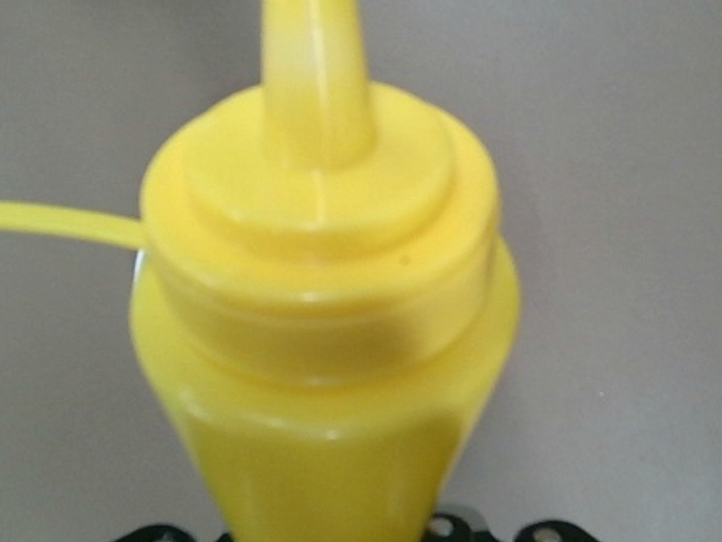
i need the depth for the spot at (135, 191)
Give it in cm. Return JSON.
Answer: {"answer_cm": 36.7}
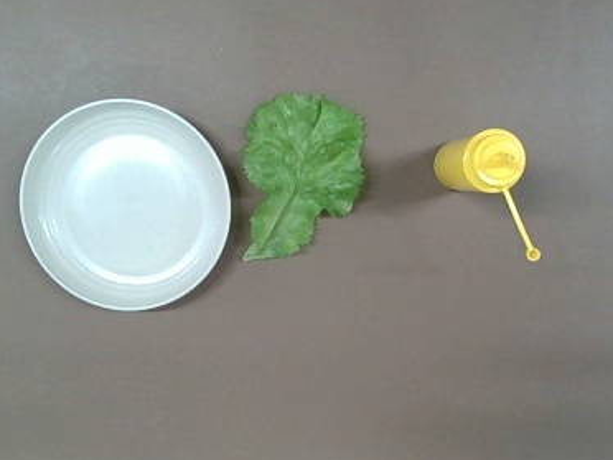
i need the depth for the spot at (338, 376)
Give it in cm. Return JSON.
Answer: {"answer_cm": 63.9}
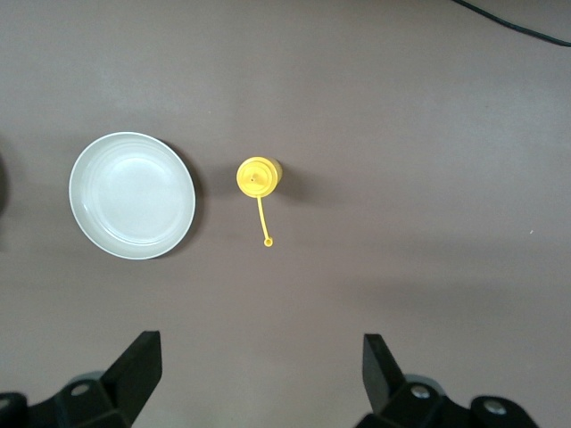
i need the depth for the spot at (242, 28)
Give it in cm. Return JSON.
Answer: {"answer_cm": 50.3}
